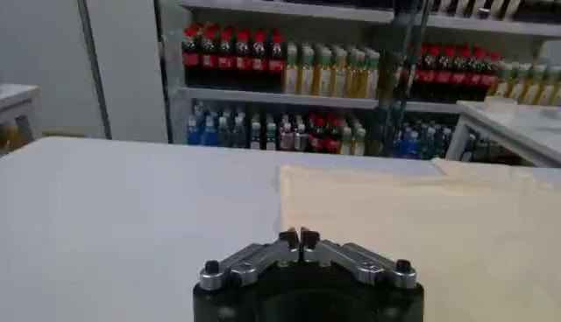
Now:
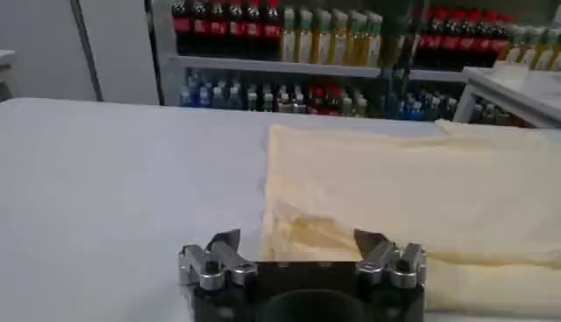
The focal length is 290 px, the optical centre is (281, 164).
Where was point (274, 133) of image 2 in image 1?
[286, 174]
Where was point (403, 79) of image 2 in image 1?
[400, 110]
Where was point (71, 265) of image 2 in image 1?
[115, 305]
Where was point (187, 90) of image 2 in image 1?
[193, 119]
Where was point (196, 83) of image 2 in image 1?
[202, 112]
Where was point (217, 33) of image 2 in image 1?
[224, 67]
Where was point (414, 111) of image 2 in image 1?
[411, 140]
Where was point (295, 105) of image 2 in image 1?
[297, 134]
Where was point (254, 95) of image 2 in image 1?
[258, 125]
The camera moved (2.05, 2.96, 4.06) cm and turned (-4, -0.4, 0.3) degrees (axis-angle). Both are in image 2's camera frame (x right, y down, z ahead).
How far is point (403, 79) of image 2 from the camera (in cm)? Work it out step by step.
In image 1: (400, 110)
Lens distortion: small
With the camera's turn undone = (400, 110) rotated by (4, 0.4, -0.3) degrees = (404, 88)
Shift in y = 88 - 79 = 9 px, too small to triangulate
Depth by eye ≈ 116.7 cm
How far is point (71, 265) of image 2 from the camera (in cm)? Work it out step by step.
In image 1: (115, 305)
Lens distortion: small
With the camera's turn undone = (115, 305) rotated by (4, 0.4, -0.3) degrees = (123, 281)
Shift in x = 123 - 71 = 52 px
Pixels from centre = 123 - 281 = -158 px
Depth = (focal length × move right - pixels from centre × move ahead) / shift = (290 × 2.05 - (-158) × 4.06) / 52 = (594.5 - (-641.48)) / 52 = 1235.98 / 52 = 23.8 cm
